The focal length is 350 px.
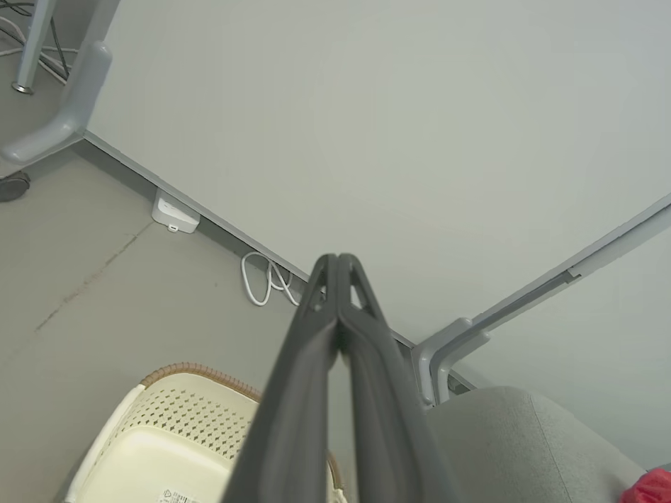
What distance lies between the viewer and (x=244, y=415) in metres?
0.48

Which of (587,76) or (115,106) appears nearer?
(587,76)

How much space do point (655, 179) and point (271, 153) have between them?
0.74 metres

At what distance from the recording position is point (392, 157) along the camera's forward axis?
0.64 metres

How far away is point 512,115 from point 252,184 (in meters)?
0.50

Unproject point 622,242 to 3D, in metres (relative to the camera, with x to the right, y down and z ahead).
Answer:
(0.625, -0.019, 0.715)

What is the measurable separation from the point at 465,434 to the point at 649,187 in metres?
0.59

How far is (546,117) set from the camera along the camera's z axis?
578mm

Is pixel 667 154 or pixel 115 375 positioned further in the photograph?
pixel 667 154

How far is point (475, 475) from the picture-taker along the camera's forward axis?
1.793 feet

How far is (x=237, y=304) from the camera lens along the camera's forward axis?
73.8 centimetres

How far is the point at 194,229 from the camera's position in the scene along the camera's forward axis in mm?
778

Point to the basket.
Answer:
(176, 434)

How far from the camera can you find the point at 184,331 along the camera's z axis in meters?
0.62

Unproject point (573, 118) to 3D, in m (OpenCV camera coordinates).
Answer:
(0.418, -0.233, 0.574)

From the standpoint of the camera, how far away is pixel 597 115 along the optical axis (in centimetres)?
56.8

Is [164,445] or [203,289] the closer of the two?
[164,445]

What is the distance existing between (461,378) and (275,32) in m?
1.00

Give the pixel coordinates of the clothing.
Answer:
(670, 489)
